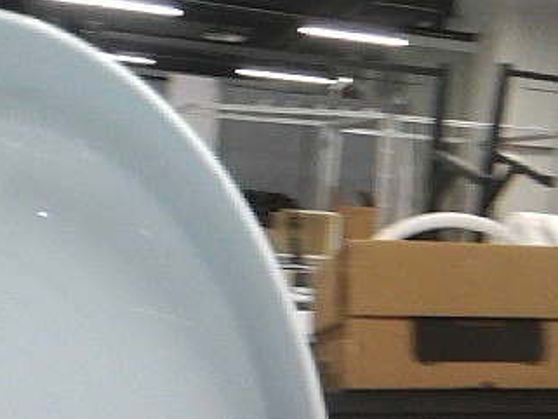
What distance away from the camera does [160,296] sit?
0.143 metres

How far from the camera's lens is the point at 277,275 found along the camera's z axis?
0.123 meters

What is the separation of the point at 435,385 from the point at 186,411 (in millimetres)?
1228

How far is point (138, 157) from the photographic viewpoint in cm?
14.1

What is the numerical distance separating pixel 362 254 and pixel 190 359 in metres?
1.161

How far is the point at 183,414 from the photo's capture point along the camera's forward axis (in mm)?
141

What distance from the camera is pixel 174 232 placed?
0.140 meters

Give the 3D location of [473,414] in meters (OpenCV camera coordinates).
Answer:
(0.310, 0.327, 1.340)

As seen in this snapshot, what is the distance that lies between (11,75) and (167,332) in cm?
5.2

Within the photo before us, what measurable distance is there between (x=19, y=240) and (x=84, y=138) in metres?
0.023

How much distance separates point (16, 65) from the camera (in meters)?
0.149

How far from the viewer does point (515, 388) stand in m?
1.340

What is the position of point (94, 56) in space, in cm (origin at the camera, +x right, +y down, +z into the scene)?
(-2.9, -2.4, 13.9)

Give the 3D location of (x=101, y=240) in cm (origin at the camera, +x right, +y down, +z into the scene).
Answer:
(-3.0, 0.5, 14.8)

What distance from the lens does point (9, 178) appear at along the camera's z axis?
6.12 inches

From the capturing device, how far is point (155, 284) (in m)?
0.143
